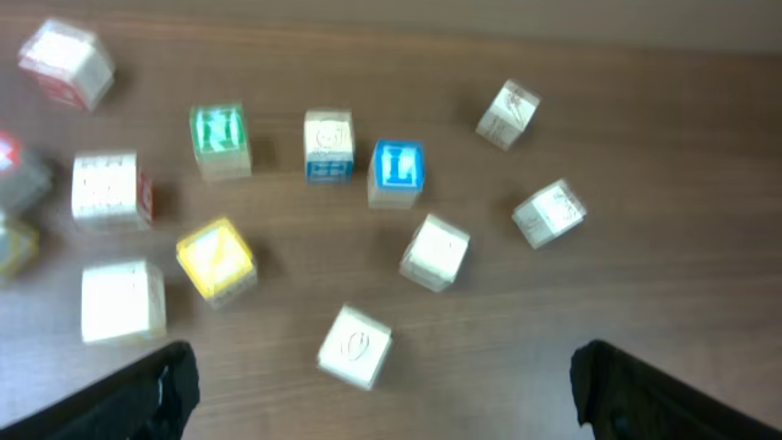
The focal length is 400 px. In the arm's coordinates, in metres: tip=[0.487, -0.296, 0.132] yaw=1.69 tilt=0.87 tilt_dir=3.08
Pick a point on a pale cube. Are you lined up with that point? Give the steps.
Pale cube: pixel (357, 344)
Spot straight below the gripper: (339, 372)
Gap right in the image ≈ 0.009 m
Gap up in the image ≈ 0.014 m
Image right, in the arm's axes = (cos(yaw), sin(yaw)) = (cos(1.69), sin(1.69)) = (-0.119, 0.993)
Image up, in the arm's axes = (-sin(yaw), cos(yaw)) = (-0.993, -0.119)
Move = gap right × image right + gap up × image up = 0.009 × (-0.119, 0.993) + 0.014 × (-0.993, -0.119) = (-0.015, 0.007) m
Goal = tip + move = (0.487, -0.296) + (-0.015, 0.007) = (0.472, -0.289) m
Distance to move = √((-0.015)² + 0.007²) = 0.017 m
Lined up (within 0.02 m)? 0.017 < 0.02, so yes
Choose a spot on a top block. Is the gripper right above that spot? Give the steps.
Top block: pixel (330, 144)
Spot straight below the gripper: (339, 372)
Gap right in the image ≈ -0.014 m
Gap up in the image ≈ 0.135 m
Image right, in the arm's axes = (cos(yaw), sin(yaw)) = (cos(1.69), sin(1.69)) = (-0.119, 0.993)
Image up, in the arm's axes = (-sin(yaw), cos(yaw)) = (-0.993, -0.119)
Move = gap right × image right + gap up × image up = -0.014 × (-0.119, 0.993) + 0.135 × (-0.993, -0.119) = (-0.132, -0.030) m
Goal = tip + move = (0.487, -0.296) + (-0.132, -0.030) = (0.355, -0.326) m
Distance to move = √((-0.132)² + (-0.030)²) = 0.135 m
Lined up (within 0.02 m)? 0.135 ≥ 0.02, so no
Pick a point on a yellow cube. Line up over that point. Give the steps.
Yellow cube: pixel (213, 251)
Spot straight below the gripper: (339, 372)
Gap right in the image ≈ -0.071 m
Gap up in the image ≈ 0.059 m
Image right, in the arm's axes = (cos(yaw), sin(yaw)) = (cos(1.69), sin(1.69)) = (-0.119, 0.993)
Image up, in the arm's axes = (-sin(yaw), cos(yaw)) = (-0.993, -0.119)
Move = gap right × image right + gap up × image up = -0.071 × (-0.119, 0.993) + 0.059 × (-0.993, -0.119) = (-0.050, -0.078) m
Goal = tip + move = (0.487, -0.296) + (-0.050, -0.078) = (0.437, -0.374) m
Distance to move = √((-0.050)² + (-0.078)²) = 0.093 m
Already lined up (within 0.02 m)? 0.093 ≥ 0.02, so no
